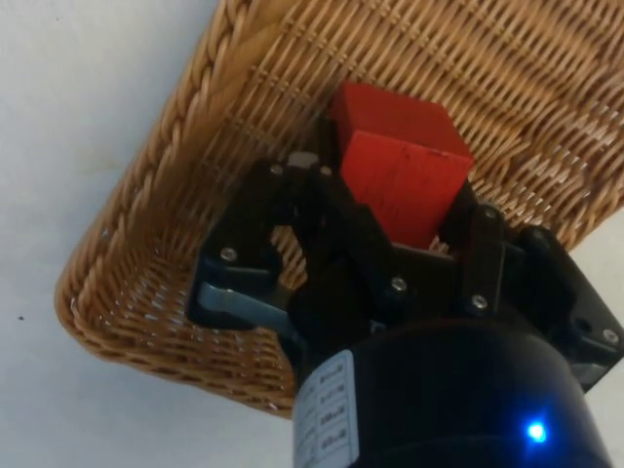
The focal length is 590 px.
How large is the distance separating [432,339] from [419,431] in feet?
0.07

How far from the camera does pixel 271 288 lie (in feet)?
0.52

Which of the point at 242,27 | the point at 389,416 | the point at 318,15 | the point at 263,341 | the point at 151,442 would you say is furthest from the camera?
the point at 151,442

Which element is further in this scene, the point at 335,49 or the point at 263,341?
the point at 263,341

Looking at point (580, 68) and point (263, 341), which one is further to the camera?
point (263, 341)

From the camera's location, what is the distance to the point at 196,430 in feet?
1.35

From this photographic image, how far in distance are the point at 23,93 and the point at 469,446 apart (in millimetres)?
252

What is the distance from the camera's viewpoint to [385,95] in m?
0.26

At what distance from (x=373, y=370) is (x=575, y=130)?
0.21 metres

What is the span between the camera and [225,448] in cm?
42.6

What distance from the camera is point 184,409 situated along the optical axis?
1.308ft

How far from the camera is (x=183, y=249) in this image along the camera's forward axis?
308 millimetres

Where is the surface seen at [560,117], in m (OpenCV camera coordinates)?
(0.116, -0.060, 0.281)

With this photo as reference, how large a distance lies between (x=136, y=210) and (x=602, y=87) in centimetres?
21.1

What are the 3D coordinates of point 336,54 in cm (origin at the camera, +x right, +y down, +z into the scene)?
(1.0, -8.4, 26.2)

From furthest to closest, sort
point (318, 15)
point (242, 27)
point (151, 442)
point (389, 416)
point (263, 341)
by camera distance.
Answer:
1. point (151, 442)
2. point (263, 341)
3. point (318, 15)
4. point (242, 27)
5. point (389, 416)

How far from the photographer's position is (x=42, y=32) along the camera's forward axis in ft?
0.84

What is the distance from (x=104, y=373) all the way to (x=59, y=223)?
0.11m

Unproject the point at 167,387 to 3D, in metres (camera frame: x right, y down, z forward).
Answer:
(-0.095, 0.093, 0.386)

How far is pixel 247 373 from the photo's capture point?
30.7cm

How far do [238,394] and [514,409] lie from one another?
217mm

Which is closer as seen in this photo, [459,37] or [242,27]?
[242,27]

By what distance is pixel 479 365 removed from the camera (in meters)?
0.11
